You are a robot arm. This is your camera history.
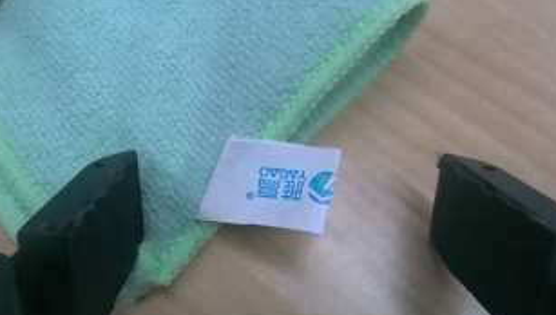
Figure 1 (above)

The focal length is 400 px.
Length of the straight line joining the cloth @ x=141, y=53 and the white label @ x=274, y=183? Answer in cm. Approx. 4.8 cm
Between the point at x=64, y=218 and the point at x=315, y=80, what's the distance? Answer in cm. Approx. 6.5 cm
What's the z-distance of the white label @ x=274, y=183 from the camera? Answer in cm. Approx. 9.7 cm
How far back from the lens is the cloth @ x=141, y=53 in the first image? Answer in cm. Approx. 10.0 cm
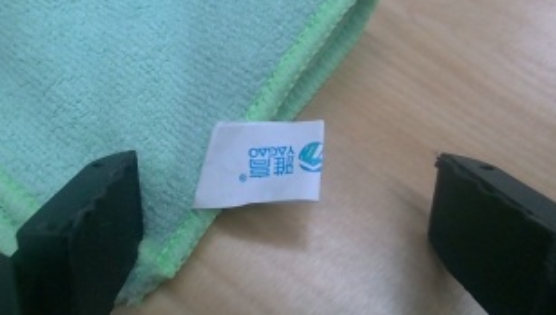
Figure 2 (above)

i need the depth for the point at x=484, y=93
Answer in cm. Approx. 12.8 cm
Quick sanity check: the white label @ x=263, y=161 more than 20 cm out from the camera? Nope
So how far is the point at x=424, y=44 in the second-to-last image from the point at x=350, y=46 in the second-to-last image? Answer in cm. Approx. 4.6 cm
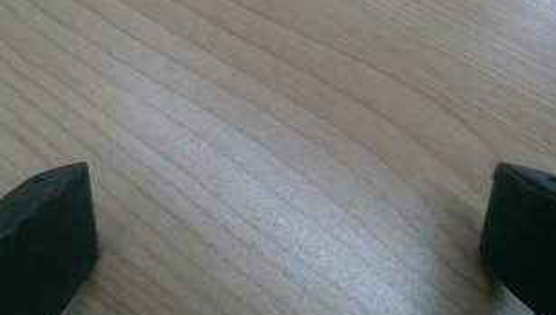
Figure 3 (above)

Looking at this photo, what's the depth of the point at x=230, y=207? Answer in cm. Approx. 10.1 cm
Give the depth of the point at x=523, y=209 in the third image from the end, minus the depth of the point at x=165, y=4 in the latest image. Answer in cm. -6.0 cm
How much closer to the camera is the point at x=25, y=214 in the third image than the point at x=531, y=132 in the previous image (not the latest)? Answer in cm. 6.1 cm
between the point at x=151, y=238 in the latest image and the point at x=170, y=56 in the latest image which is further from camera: The point at x=170, y=56 in the latest image
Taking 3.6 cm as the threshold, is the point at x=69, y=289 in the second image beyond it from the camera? Yep
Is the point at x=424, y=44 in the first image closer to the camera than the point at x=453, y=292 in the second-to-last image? Nope
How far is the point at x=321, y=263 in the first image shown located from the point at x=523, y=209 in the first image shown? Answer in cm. Approx. 4.9 cm
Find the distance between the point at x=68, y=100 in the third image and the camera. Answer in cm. Approx. 11.1 cm
